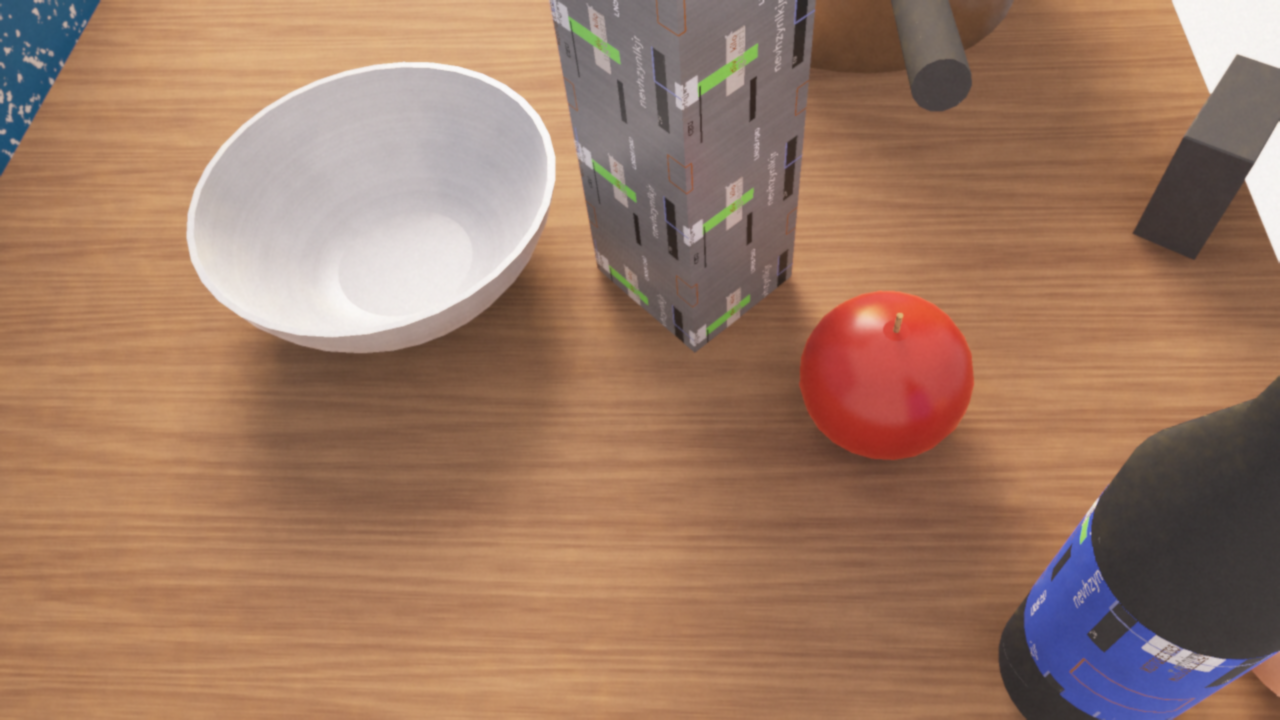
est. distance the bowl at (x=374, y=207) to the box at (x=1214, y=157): 411mm.
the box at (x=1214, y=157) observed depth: 424mm.
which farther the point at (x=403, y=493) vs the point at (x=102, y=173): The point at (x=102, y=173).
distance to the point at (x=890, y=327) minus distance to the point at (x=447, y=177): -141mm.
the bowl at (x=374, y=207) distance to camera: 524mm.
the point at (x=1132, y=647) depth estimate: 274mm.
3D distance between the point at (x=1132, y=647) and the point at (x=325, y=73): 536mm.
